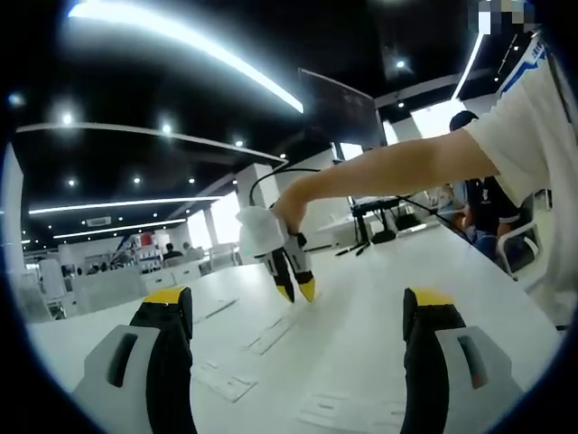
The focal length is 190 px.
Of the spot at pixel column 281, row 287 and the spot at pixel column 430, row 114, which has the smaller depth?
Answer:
spot at pixel column 281, row 287
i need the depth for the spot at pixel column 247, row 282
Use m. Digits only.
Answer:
0.63
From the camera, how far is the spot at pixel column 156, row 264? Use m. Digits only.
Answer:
4.12
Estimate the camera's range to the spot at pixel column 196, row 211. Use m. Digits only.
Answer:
5.64
